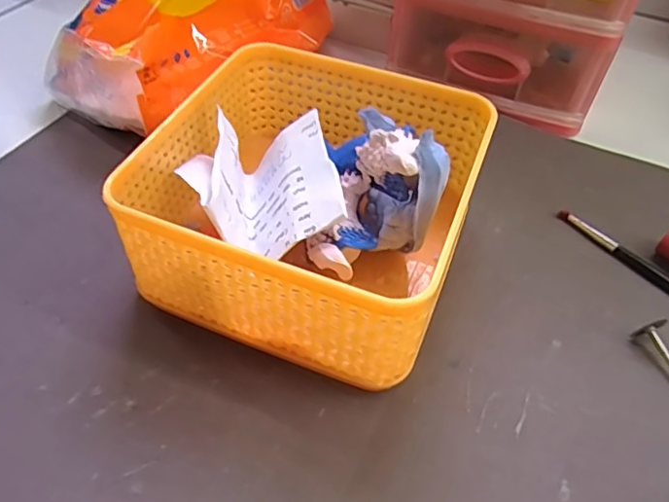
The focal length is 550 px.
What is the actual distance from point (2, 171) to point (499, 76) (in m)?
0.293

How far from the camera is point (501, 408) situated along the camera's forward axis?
0.730 feet

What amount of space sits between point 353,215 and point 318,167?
0.026 meters

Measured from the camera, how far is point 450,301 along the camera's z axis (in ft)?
0.839

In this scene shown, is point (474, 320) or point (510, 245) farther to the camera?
point (510, 245)

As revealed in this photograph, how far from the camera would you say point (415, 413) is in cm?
22.0

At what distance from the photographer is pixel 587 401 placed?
0.227 metres

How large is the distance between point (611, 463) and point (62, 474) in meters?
0.202

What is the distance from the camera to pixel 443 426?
8.53 inches

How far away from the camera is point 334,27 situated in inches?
15.71

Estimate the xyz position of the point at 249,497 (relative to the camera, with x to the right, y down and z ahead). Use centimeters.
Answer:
(-3.0, 8.8, 19.6)

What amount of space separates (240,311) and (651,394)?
170 millimetres

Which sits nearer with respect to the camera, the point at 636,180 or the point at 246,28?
the point at 636,180

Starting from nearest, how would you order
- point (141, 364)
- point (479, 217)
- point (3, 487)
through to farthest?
point (3, 487)
point (141, 364)
point (479, 217)

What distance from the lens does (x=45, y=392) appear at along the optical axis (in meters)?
0.218

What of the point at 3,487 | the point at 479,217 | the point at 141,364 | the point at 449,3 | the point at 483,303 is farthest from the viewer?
the point at 449,3

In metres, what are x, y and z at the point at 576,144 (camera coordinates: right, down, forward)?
(0.148, -0.065, 0.345)

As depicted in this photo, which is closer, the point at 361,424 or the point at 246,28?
the point at 361,424

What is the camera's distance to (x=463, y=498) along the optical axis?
0.199 m

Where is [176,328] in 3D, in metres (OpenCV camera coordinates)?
(-0.070, 0.034, 0.242)

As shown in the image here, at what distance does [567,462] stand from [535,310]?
69 millimetres

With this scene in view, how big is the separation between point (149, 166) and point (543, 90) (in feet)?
0.809

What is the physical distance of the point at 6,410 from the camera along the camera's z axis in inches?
8.36
